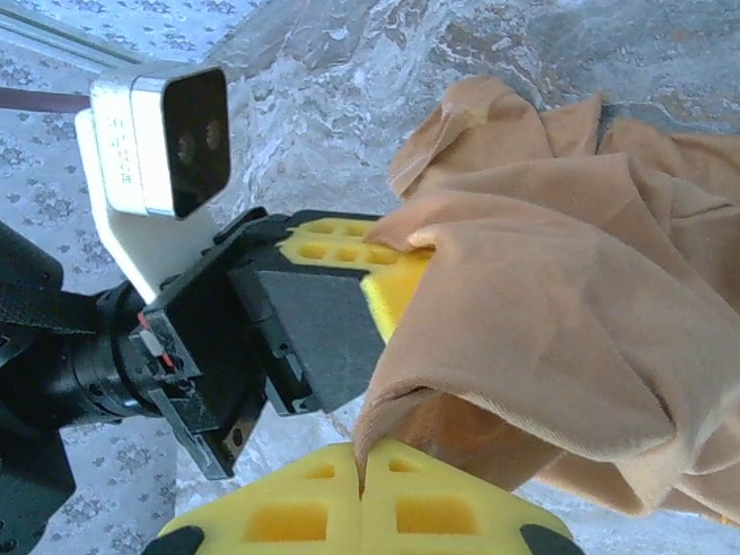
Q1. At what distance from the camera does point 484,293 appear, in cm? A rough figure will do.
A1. 12 cm.

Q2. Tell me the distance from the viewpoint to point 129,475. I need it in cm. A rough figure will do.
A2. 71 cm.

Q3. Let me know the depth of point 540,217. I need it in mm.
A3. 155 mm.

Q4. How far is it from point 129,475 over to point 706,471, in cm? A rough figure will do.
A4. 71 cm.

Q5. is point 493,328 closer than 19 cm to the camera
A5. Yes.

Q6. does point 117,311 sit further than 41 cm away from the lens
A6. No.

